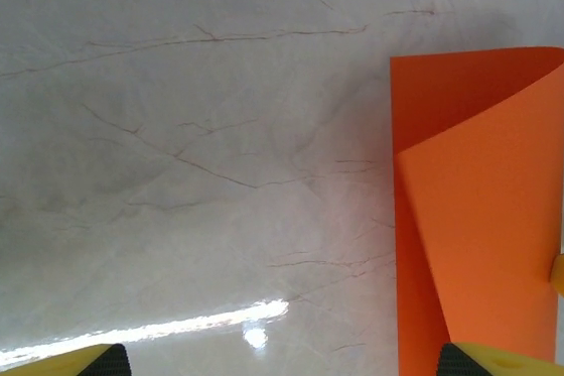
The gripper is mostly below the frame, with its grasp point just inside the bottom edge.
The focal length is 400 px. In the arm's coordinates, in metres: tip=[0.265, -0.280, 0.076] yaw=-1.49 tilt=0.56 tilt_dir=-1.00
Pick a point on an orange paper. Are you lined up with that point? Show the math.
Orange paper: at (480, 116)
Where the gripper would land: (203, 284)
Gap right in the picture ≈ 0.089 m
Gap up in the picture ≈ 0.059 m
Picture right, in the arm's axes = (cos(yaw), sin(yaw)) = (cos(-1.49), sin(-1.49)) = (0.081, -0.997)
Picture up, in the arm's axes = (-sin(yaw), cos(yaw)) = (0.997, 0.081)
Move = gap right * picture right + gap up * picture up = 0.089 * (0.081, -0.997) + 0.059 * (0.997, 0.081) = (0.066, -0.084) m
Goal = tip + move = (0.265, -0.280) + (0.066, -0.084) = (0.331, -0.364) m
Length of the move = sqrt(0.066^2 + (-0.084)^2) = 0.107 m
Lined up (within 0.02 m)? 0.107 >= 0.02, so no
